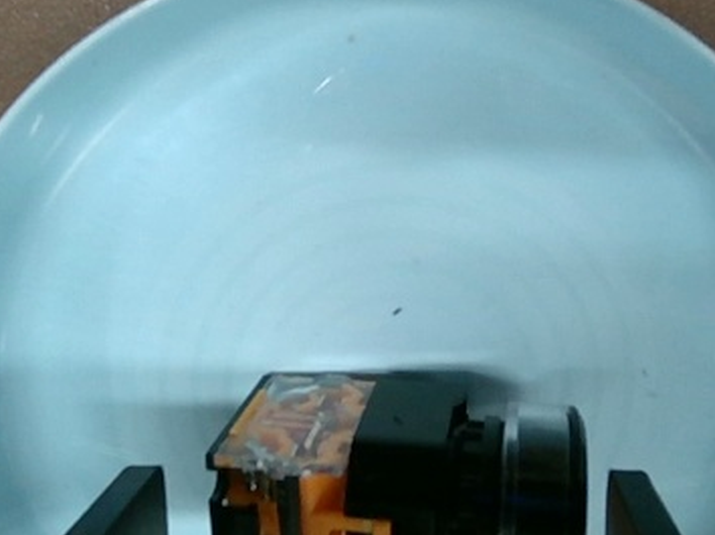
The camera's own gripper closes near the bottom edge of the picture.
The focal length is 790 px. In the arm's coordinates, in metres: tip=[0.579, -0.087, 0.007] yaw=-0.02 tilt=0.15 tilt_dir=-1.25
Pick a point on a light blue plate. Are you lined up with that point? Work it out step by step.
Light blue plate: pixel (384, 152)
Going straight down, the gripper lands at: (385, 516)
Offset right in the picture ≈ 0.001 m
Offset up in the picture ≈ 0.076 m
Picture right, in the arm's axes = (cos(yaw), sin(yaw)) = (cos(-0.02), sin(-0.02)) = (1.000, -0.020)
Picture up, in the arm's axes = (-sin(yaw), cos(yaw)) = (0.020, 1.000)
Move = offset right · picture right + offset up · picture up = 0.001 · (1.000, -0.020) + 0.076 · (0.020, 1.000) = (0.003, 0.076) m
Goal = tip + move = (0.579, -0.087) + (0.003, 0.076) = (0.582, -0.011) m
Distance to move = √(0.003² + 0.076²) = 0.076 m
Lined up (within 0.02 m)? 0.076 ≥ 0.02, so no
